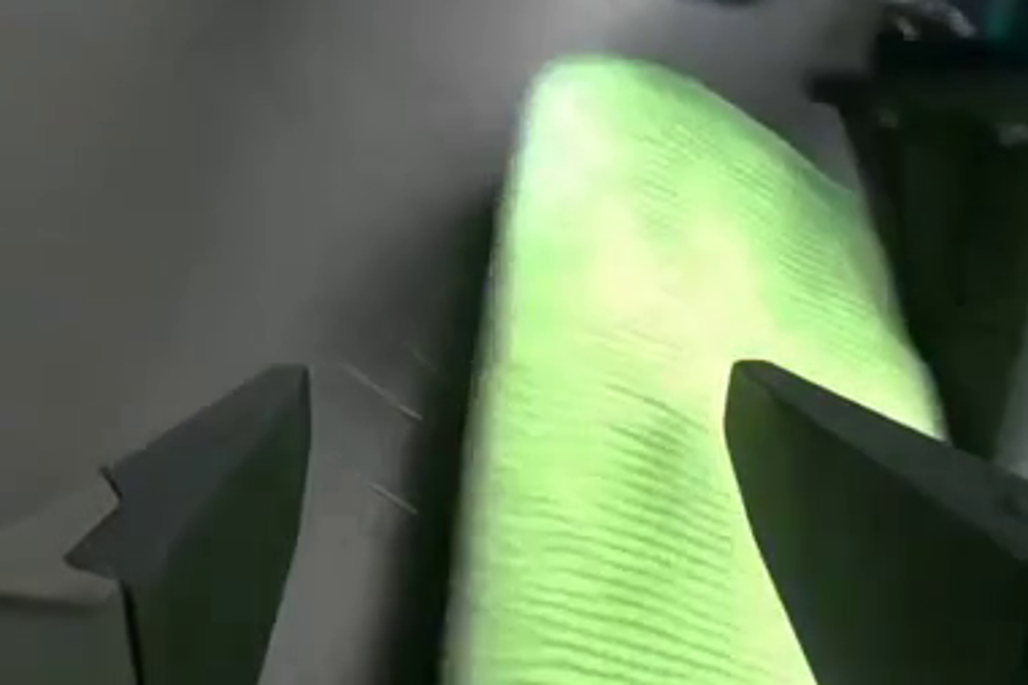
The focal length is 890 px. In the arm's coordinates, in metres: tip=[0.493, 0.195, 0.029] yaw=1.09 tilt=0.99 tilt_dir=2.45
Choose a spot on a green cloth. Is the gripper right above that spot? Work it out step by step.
Green cloth: pixel (688, 261)
Going straight down, the gripper lands at: (476, 447)
Offset right in the picture ≈ 0.036 m
Offset up in the picture ≈ 0.035 m
Picture right, in the arm's axes = (cos(yaw), sin(yaw)) = (cos(1.09), sin(1.09)) = (0.462, 0.887)
Picture up, in the arm's axes = (-sin(yaw), cos(yaw)) = (-0.887, 0.462)
Move = offset right × picture right + offset up × picture up = 0.036 × (0.462, 0.887) + 0.035 × (-0.887, 0.462) = (-0.014, 0.048) m
Target = tip + move = (0.493, 0.195) + (-0.014, 0.048) = (0.479, 0.243) m
Distance to move = √((-0.014)² + 0.048²) = 0.050 m
Lined up (within 0.02 m)? 0.050 ≥ 0.02, so no
